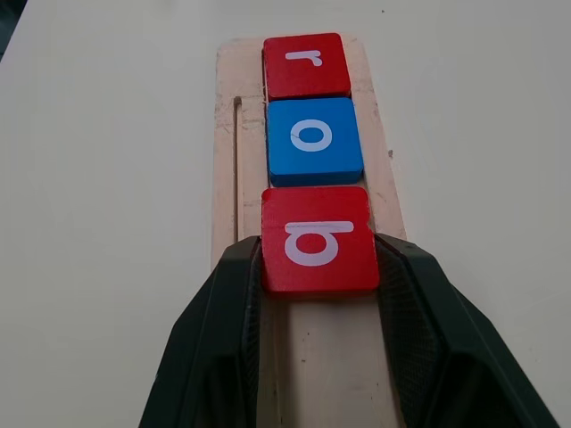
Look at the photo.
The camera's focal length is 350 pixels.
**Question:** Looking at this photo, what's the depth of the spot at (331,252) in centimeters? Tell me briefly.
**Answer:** The z-distance from the camera to the spot at (331,252) is 9.2 cm.

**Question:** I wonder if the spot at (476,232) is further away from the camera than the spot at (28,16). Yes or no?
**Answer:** no

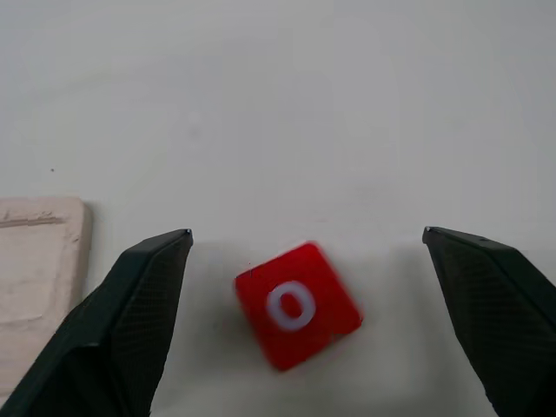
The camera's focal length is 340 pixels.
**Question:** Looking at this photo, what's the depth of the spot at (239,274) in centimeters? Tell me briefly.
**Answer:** The z-distance from the camera to the spot at (239,274) is 10.9 cm.

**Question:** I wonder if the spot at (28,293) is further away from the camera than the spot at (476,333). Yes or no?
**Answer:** yes

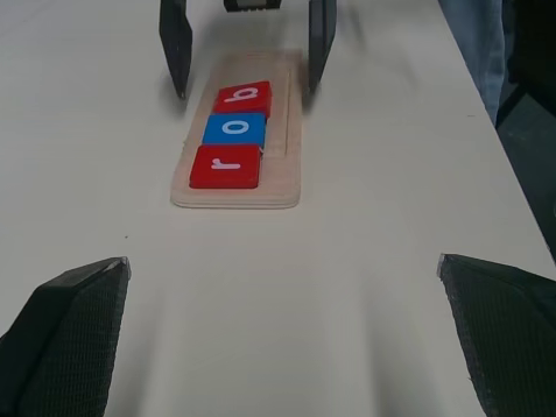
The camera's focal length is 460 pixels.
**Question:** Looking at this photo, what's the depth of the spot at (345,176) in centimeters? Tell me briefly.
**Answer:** The z-distance from the camera to the spot at (345,176) is 21.1 cm.

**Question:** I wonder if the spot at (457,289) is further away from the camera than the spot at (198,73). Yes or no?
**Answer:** no

